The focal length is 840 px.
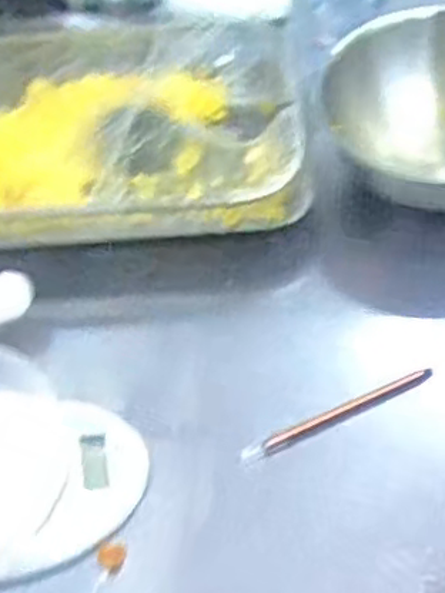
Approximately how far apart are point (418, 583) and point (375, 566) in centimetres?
2.6

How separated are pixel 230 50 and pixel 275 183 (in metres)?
0.17

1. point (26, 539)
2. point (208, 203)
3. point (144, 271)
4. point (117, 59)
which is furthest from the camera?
point (117, 59)

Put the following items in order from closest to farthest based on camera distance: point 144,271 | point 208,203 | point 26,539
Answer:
point 26,539 < point 208,203 < point 144,271

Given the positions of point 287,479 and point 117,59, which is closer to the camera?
point 287,479

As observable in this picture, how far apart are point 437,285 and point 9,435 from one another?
37.2cm

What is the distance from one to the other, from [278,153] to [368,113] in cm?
9.0

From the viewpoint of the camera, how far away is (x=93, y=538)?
50.6 cm

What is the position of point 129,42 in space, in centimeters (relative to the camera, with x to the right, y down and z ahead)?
(-8.0, -21.9, 74.4)

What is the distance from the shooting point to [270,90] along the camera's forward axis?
27.76 inches

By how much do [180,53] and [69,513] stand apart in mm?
414

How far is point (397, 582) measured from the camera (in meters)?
0.48

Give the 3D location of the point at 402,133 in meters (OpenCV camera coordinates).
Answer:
(0.144, -0.129, 0.672)

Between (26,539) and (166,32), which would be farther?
(166,32)

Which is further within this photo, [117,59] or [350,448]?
[117,59]

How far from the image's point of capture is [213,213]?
2.006ft

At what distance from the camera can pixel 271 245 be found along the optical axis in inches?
26.65

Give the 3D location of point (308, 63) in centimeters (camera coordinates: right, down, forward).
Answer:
(7.5, -20.0, 73.2)

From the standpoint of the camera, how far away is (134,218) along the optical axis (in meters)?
0.61

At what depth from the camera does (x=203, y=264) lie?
2.229 feet

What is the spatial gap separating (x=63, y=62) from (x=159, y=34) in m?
0.09

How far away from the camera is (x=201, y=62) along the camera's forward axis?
738mm

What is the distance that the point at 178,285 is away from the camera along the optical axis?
2.234 feet
